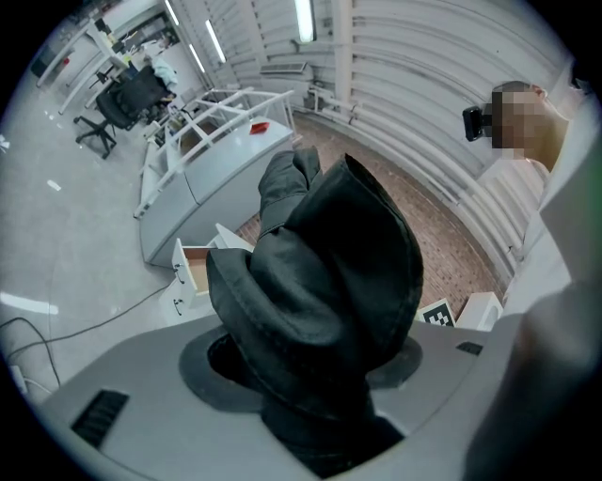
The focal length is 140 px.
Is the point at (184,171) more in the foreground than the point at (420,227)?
yes
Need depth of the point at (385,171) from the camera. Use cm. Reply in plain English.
Looks like 141.0 cm.
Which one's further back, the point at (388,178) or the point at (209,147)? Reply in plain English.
The farther one is the point at (388,178).
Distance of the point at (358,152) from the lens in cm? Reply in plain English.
I'd estimate 153.8 cm.
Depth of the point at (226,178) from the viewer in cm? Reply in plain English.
The point at (226,178) sits about 84.4 cm away.
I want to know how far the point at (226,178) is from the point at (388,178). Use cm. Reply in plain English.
Looks like 158.1 cm.
